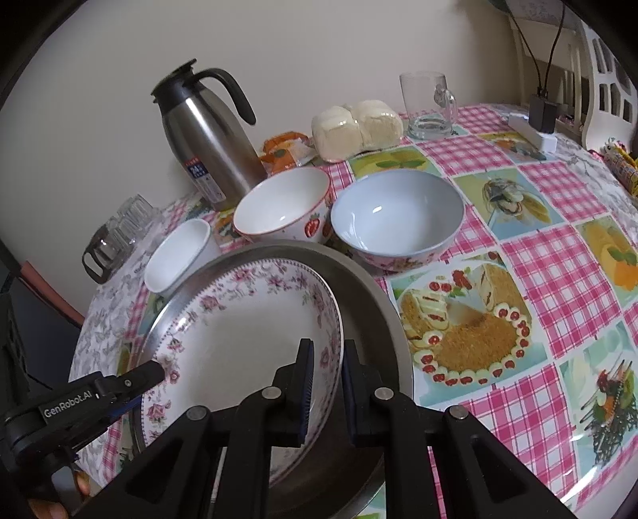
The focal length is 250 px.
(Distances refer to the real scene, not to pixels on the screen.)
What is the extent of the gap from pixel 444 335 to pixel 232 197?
38.0 cm

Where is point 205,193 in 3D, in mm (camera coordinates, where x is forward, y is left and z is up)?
(380, 210, 156)

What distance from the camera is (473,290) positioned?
181 millimetres

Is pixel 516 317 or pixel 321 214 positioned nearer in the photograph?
pixel 516 317

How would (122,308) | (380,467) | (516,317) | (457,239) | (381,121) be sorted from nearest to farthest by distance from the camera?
(380,467) → (516,317) → (457,239) → (381,121) → (122,308)

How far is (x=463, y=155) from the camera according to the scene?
11.17 inches

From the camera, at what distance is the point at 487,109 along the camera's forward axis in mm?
349

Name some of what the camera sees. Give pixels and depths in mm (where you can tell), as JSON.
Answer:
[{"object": "pale blue bowl", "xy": [399, 216], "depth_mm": 229}, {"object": "glass mug", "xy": [427, 104]}, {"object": "strawberry-print bowl", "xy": [283, 208], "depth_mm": 290}, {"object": "white square bowl", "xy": [180, 256], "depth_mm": 308}, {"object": "floral-rimmed plate", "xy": [239, 335], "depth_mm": 194}, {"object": "round metal tray", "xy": [371, 304], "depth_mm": 145}]

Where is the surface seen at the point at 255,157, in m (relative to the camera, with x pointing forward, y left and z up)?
(0.386, 0.122, 0.220)

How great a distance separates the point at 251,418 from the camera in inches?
2.60

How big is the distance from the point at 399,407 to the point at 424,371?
0.11m

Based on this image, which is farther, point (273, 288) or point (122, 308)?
point (122, 308)

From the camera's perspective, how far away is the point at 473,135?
1.034 feet

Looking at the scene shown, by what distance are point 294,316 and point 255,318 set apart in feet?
0.12

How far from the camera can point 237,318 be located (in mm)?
201

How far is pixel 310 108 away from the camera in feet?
1.46

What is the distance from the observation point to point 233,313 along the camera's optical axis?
204mm

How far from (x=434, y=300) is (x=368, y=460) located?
137 mm
